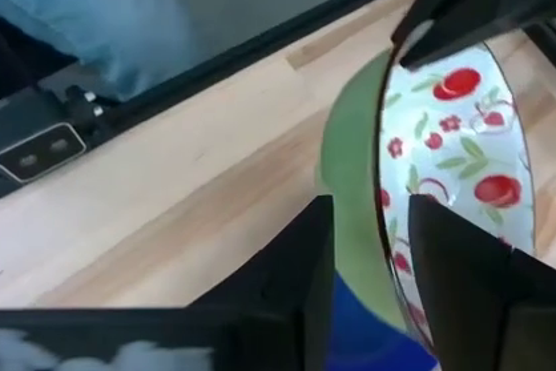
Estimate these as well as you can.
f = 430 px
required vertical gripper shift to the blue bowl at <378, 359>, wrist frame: down: 18 centimetres
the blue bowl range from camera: 29 centimetres
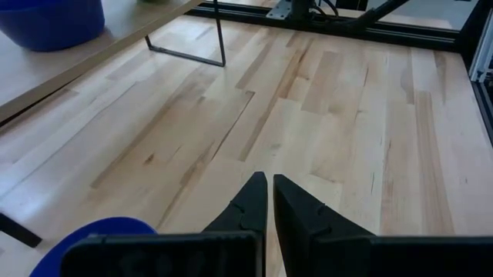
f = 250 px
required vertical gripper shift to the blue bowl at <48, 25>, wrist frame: up: 8 centimetres
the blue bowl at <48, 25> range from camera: 25 centimetres
